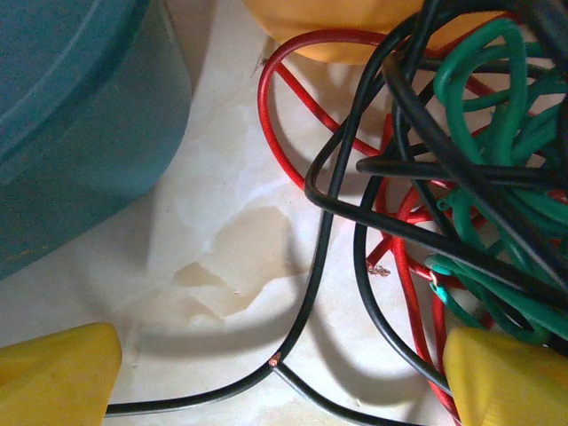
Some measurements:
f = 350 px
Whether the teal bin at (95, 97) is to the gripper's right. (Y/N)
N
